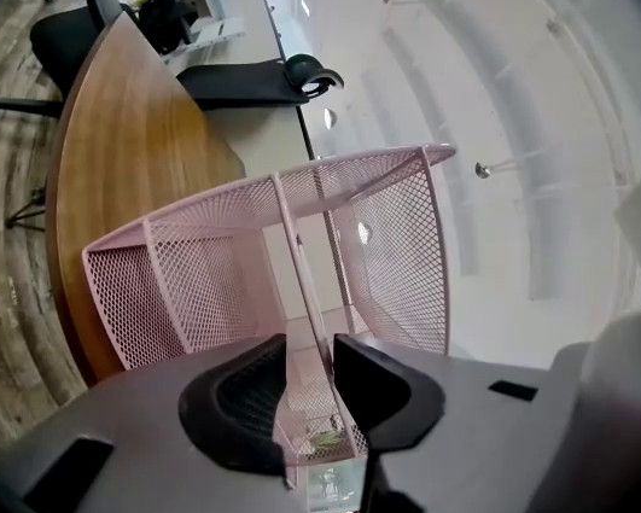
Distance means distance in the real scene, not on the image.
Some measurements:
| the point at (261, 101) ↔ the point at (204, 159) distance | 9.5 in. |
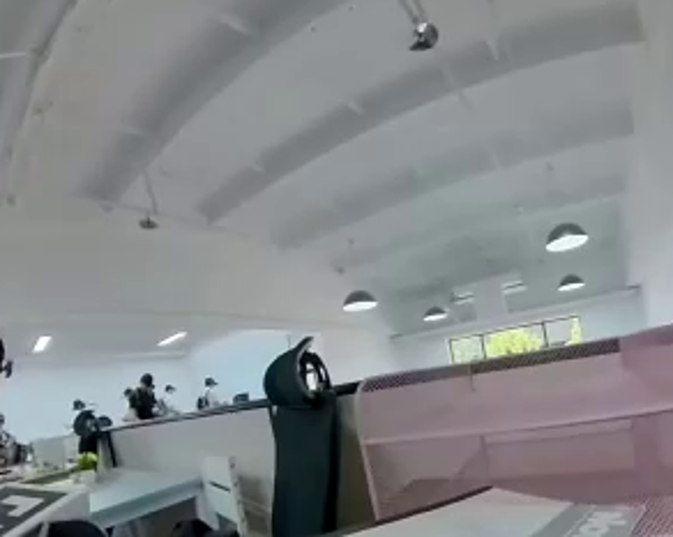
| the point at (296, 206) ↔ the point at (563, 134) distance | 140.4 in. |
